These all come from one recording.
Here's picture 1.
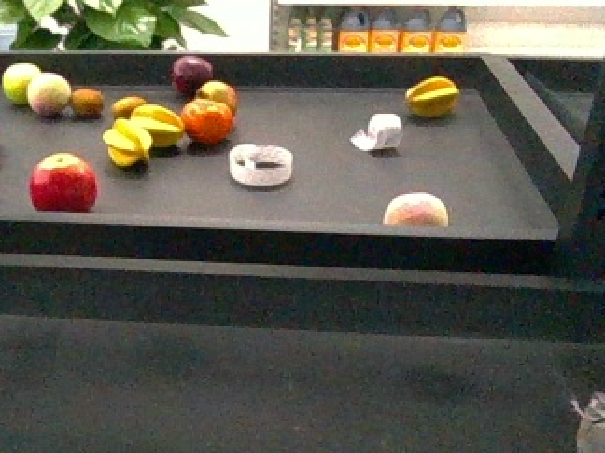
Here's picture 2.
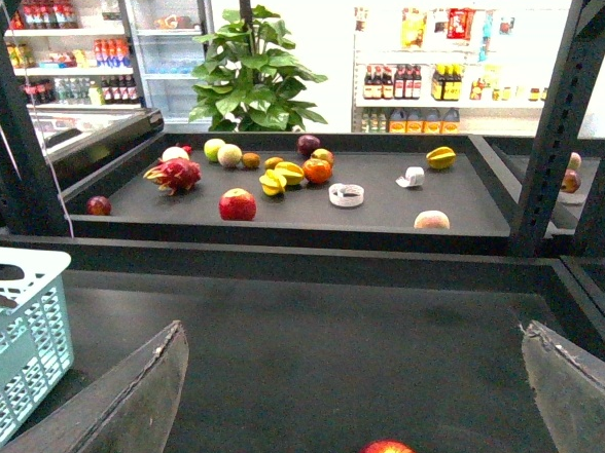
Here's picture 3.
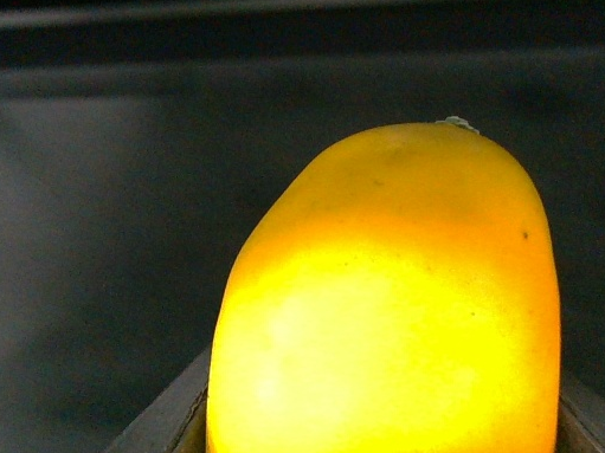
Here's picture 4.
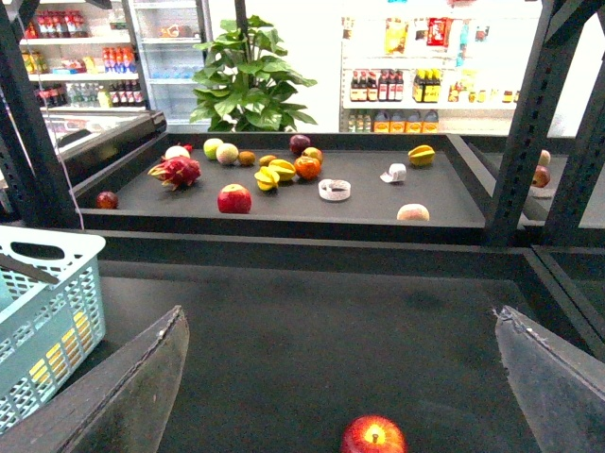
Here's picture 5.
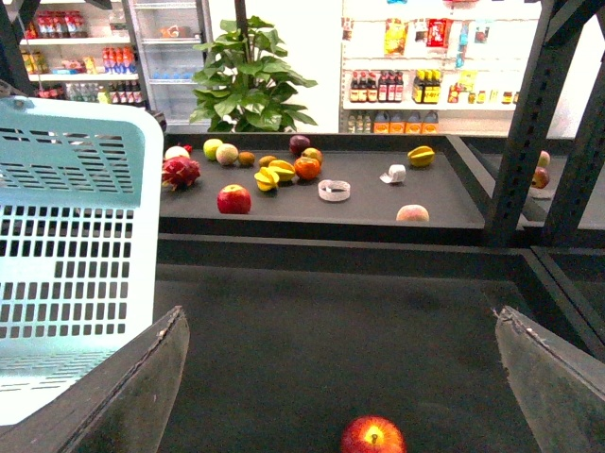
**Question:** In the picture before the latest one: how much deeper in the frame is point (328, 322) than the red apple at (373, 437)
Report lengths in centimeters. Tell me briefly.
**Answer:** Just about 25.0 cm.

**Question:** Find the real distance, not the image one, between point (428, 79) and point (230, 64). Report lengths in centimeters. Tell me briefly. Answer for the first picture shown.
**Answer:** About 39.2 cm apart.

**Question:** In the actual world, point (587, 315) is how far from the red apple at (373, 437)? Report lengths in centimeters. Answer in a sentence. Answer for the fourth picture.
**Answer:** The distance is about 42.8 cm.

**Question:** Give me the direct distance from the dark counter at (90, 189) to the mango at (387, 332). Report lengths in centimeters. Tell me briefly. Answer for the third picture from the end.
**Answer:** 52.5 cm or so.

